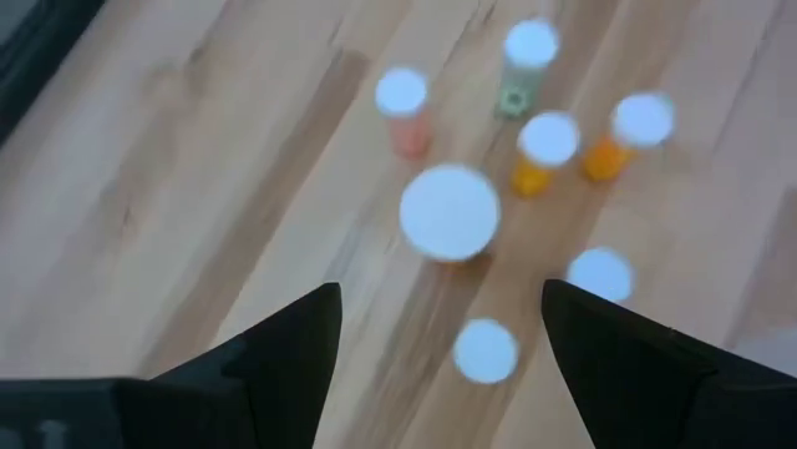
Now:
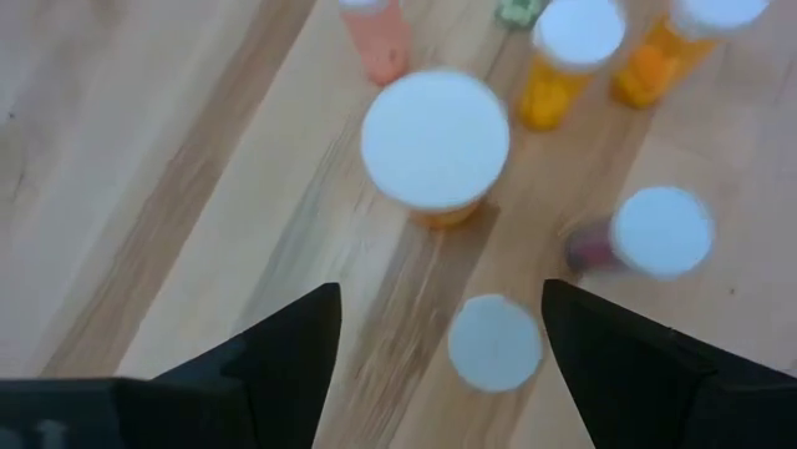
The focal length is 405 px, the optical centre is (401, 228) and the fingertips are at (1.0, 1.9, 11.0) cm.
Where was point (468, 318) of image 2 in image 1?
[470, 335]
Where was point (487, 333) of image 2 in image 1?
[482, 345]
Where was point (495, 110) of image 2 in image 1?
[489, 196]
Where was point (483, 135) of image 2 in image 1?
[479, 213]
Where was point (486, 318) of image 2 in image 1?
[482, 336]
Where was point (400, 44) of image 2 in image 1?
[422, 129]
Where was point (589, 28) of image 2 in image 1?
[556, 139]
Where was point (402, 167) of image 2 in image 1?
[428, 232]
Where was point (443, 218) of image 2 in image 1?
[451, 263]
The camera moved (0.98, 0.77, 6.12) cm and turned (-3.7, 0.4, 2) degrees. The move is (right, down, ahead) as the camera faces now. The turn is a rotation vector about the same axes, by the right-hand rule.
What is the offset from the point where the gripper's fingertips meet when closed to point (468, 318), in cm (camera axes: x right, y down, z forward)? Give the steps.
Same point in image 1: (470, 335)
Lens distortion: small
With the camera's turn undone = (470, 335) rotated by (3.7, -0.4, -2) degrees = (469, 305)
Disparity in y = 305 - 318 = -13 px
Pixels from centre = 305 - 228 = 77 px
Depth = (focal length * move down - pixels from centre * move ahead) / disparity = (405 * 0.77 - 77 * 6.12) / (-13) = (311.85 - 471.24) / (-13) = -159.39 / (-13) = 12.3 cm
Right of the camera = (x - centre x) * depth / focal length = (468 - 401) * 12.3 / 405 = 2.0 cm
Down from the camera = (y - centre y) * depth / focal length = (318 - 228) * 12.3 / 405 = 2.7 cm
Offset = (right, down, depth) - fingertips = (2.0, 2.7, 12.3) - (1.0, 1.9, 11.0) = (1.0, 0.8, 1.3) cm
Between the fingers? maybe
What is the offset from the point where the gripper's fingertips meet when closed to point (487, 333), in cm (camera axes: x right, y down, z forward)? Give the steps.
Same point in image 1: (482, 345)
Lens distortion: small
With the camera's turn undone = (482, 345) rotated by (3.7, -0.4, -2) degrees = (481, 314)
Disparity in y = 314 - 333 = -19 px
Pixels from centre = 314 - 228 = 86 px
Depth = (focal length * move down - pixels from centre * move ahead) / disparity = (405 * 0.77 - 86 * 6.12) / (-19) = (311.85 - 526.32) / (-19) = -214.47 / (-19) = 11.3 cm
Right of the camera = (x - centre x) * depth / focal length = (487 - 401) * 11.3 / 405 = 2.4 cm
Down from the camera = (y - centre y) * depth / focal length = (333 - 228) * 11.3 / 405 = 2.9 cm
Offset = (right, down, depth) - fingertips = (2.4, 2.9, 11.3) - (1.0, 1.9, 11.0) = (1.4, 1.0, 0.3) cm
Between the fingers? maybe
